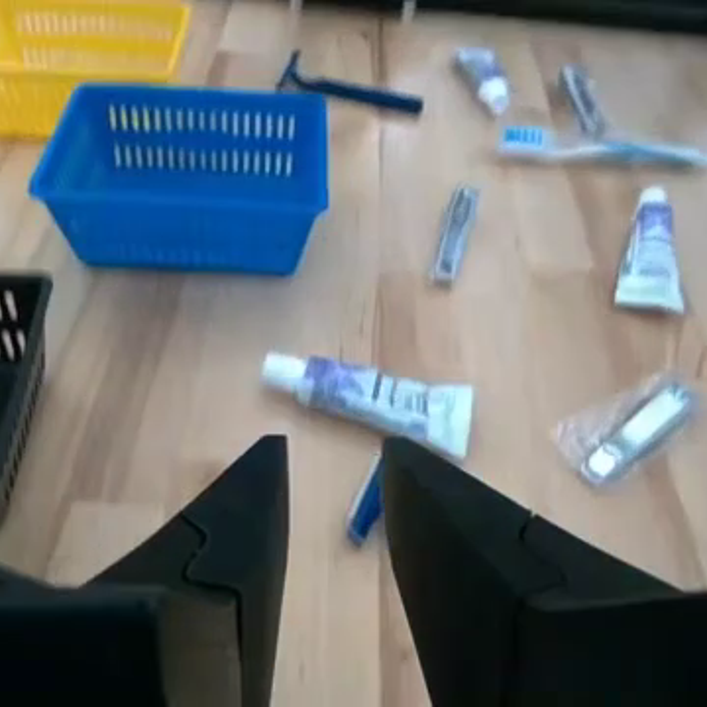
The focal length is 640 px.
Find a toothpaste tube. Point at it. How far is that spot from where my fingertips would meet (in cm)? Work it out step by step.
Where the fingertips would meet: pixel (338, 471), depth ≈ 11.0 cm
Toothpaste tube: pixel (372, 399), depth ≈ 29.6 cm
Ahead = object depth − fingertip depth = 29.6 − 11.0 = 18.6 cm
Right of the fingertips ≈ 3.3 cm
Down from the fingertips ≈ 0.0 cm
Total distance = √(ahead² + right² + down²) = √(18.6² + 3.3² + 0.0²) = 18.9 cm
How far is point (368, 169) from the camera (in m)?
0.441
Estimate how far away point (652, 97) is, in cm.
52.7
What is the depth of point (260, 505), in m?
0.079
